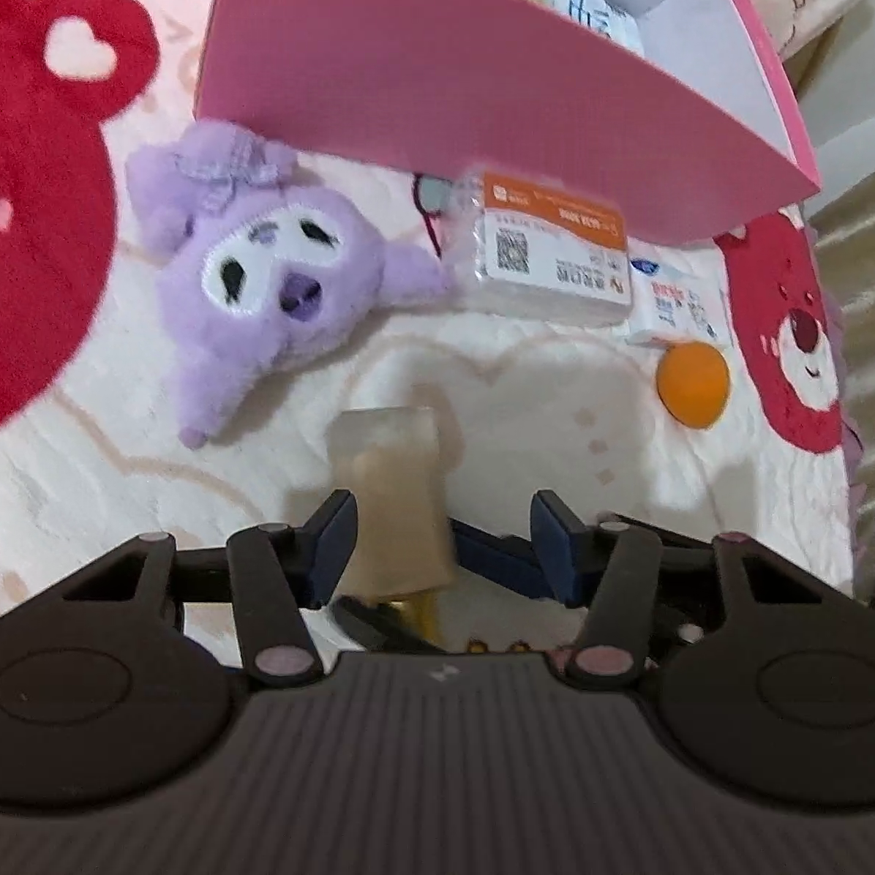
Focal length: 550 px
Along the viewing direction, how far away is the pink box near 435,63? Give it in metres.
approx. 0.153 metres
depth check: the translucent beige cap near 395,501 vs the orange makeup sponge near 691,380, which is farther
the orange makeup sponge
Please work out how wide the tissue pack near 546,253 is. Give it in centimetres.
approx. 5.7 centimetres
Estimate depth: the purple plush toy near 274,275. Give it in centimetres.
approx. 15.5 centimetres
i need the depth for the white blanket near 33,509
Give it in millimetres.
approx. 132 millimetres
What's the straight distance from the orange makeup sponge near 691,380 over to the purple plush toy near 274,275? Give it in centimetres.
approx. 20.0 centimetres
